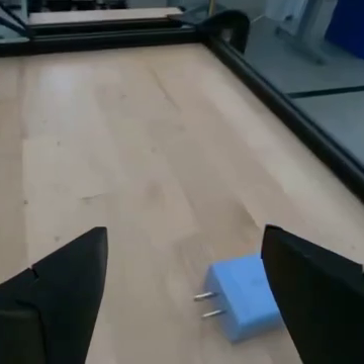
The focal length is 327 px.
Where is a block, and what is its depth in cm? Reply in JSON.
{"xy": [244, 297], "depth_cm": 20.5}
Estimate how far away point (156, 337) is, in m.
0.209
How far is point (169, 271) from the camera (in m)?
0.243
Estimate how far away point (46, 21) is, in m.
0.525
